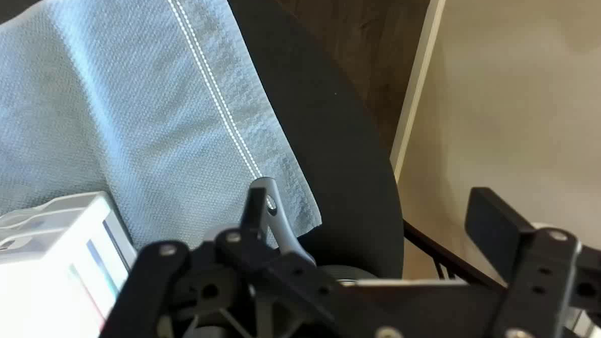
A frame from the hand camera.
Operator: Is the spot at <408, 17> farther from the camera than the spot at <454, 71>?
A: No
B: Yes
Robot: B
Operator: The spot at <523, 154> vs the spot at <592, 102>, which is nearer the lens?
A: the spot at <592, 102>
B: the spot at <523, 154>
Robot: A
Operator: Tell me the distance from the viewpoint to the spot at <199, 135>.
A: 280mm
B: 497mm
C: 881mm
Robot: B
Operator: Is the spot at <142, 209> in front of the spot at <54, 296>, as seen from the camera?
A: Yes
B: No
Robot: B
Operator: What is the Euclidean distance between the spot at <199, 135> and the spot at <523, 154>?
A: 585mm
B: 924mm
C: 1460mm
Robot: B
